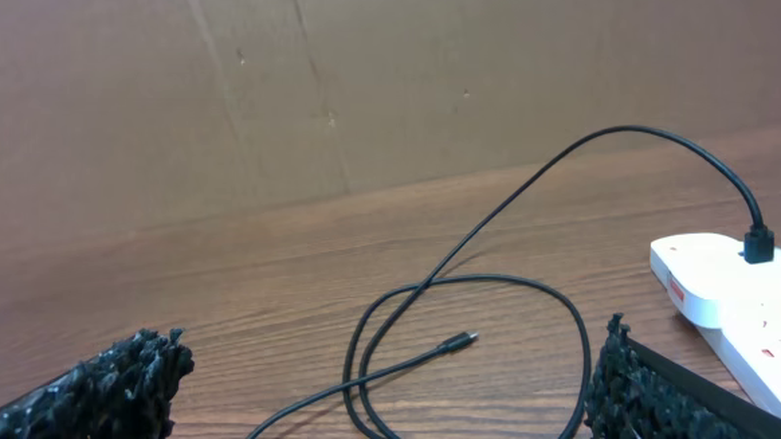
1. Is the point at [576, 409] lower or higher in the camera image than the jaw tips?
lower
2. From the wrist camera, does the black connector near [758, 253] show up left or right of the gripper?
right
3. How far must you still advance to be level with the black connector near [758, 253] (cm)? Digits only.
15.3
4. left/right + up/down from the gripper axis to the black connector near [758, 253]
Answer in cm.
22.2 right / 6.9 down
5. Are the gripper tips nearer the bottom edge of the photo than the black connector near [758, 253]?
yes
